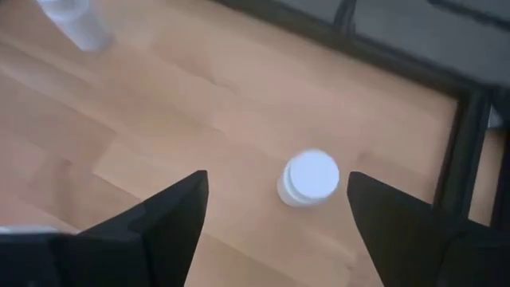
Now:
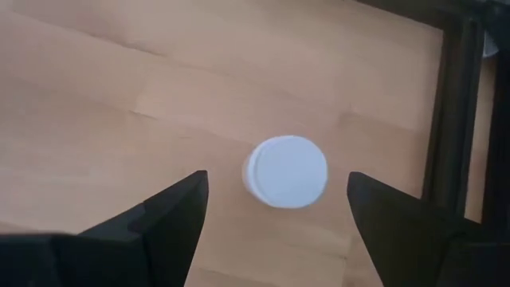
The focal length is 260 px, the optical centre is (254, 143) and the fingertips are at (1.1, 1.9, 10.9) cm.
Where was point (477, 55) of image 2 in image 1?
[482, 122]
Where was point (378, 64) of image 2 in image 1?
[398, 120]
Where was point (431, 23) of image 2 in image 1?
[446, 95]
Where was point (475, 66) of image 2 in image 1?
[480, 131]
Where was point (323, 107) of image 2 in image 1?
[349, 145]
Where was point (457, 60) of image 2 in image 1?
[465, 125]
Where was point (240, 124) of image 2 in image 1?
[282, 148]
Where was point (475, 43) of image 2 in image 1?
[481, 112]
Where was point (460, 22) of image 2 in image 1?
[469, 95]
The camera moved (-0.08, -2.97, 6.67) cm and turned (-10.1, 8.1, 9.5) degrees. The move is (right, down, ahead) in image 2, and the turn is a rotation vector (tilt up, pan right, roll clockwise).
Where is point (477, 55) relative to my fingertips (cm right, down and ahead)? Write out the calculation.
In image 1: (482, 122)
Lens distortion: small
Without the rotation = (482, 122) rotated by (10.1, -8.1, -9.5) degrees = (422, 47)
Shift in x = 422 - 477 = -55 px
Pixels from centre = 422 - 254 = 168 px
Depth = (focal length * move right - pixels from centre * move ahead) / shift = (260 * (-0.08) - 168 * 6.67) / (-55) = (-20.8 - 1120.56) / (-55) = -1141.36 / (-55) = 20.8 cm
Right of the camera: about 18.2 cm
Down from the camera: about -7.1 cm
From the fingertips = (right, down, depth) - fingertips = (18.2, -7.1, 20.8) - (1.1, 1.9, 10.9) = (17.1, -9.0, 9.9) cm
Between the fingers? no
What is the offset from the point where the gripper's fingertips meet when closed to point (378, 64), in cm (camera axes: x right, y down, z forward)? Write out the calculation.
In image 1: (398, 120)
Lens distortion: small
Without the rotation = (398, 120) rotated by (10.1, -8.1, -9.5) degrees = (348, 56)
Shift in x = 348 - 378 = -30 px
Pixels from centre = 348 - 254 = 94 px
Depth = (focal length * move right - pixels from centre * move ahead) / shift = (260 * (-0.08) - 94 * 6.67) / (-30) = (-20.8 - 626.98) / (-30) = -647.78 / (-30) = 21.6 cm
Right of the camera: about 10.5 cm
Down from the camera: about -6.6 cm
From the fingertips = (right, down, depth) - fingertips = (10.5, -6.6, 21.6) - (1.1, 1.9, 10.9) = (9.4, -8.5, 10.7) cm
Between the fingers? no
